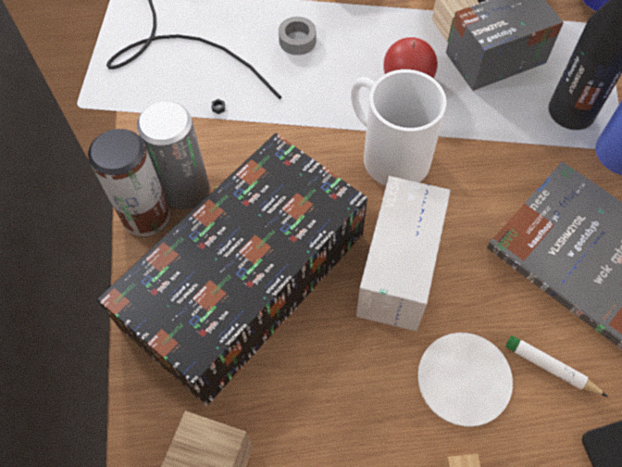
[request] The book seen at [607, 265] from the coaster seen at [465, 379], distance? Answer in millimeters. No need to be exact. Return JSON.
[reply] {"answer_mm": 205}
[request] Which object has the greater depth, the book seen at [607, 265] or pixel [566, 18]? Return JSON.
[reply] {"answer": "pixel [566, 18]"}
[request] Checking: how far is the coaster seen at [465, 379] from my camera right now? Answer in millimeters. No need to be exact. Return JSON.
[reply] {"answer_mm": 678}
